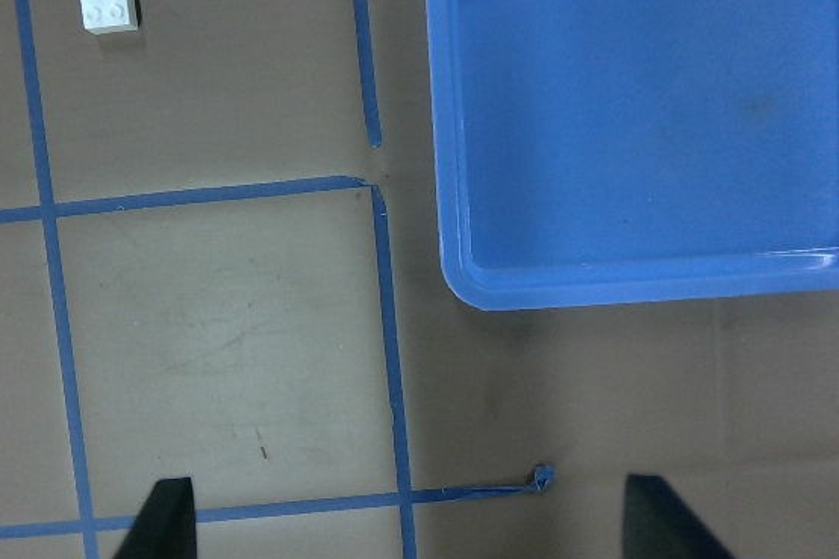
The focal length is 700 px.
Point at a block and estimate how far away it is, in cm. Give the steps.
Position in the image: (106, 0)
Endpoints: (82, 9), (133, 3)
Apparent size = sqrt((133 - 82)**2 + (9 - 3)**2) = 51 px
Physical size ~ 3.5 cm
Distance from the camera = focal length * physical size / apparent size = 700 * 3.5 / 51 = 48.0 cm
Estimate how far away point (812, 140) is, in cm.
49.9
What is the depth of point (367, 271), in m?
0.512
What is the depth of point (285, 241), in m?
0.510
